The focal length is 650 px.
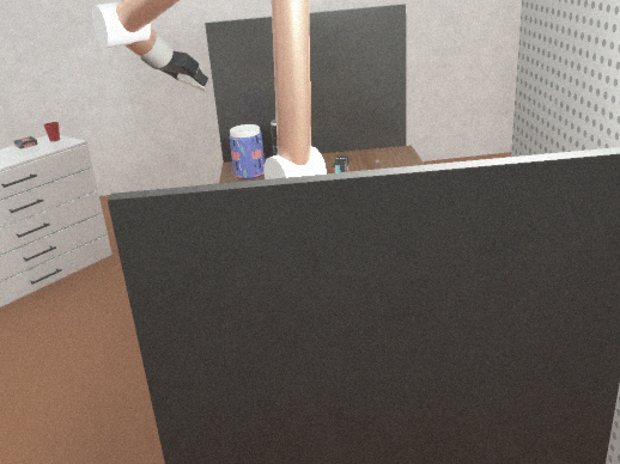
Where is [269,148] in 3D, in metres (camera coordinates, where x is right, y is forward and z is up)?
(-0.127, 2.050, 0.262)

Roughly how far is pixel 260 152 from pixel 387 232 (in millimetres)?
1086

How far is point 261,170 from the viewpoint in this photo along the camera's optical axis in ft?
5.830

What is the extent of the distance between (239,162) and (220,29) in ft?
1.412

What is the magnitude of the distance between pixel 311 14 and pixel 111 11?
0.778m

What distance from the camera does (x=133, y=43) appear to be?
130.8cm

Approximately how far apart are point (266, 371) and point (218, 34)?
4.453 feet

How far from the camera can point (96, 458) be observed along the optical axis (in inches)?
76.38

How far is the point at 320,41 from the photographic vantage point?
6.316 ft

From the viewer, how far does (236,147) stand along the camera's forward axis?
5.699 ft

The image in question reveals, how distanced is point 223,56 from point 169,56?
0.564 m

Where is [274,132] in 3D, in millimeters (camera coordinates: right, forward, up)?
(-99, 1821, 280)

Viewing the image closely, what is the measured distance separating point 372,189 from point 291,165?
0.516 m

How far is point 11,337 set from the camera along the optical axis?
8.508 feet

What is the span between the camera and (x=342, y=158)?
1592 millimetres

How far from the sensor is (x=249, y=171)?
175.9cm

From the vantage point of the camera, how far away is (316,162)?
4.002 ft

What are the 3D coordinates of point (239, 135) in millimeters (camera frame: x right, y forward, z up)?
(-186, 1721, 256)
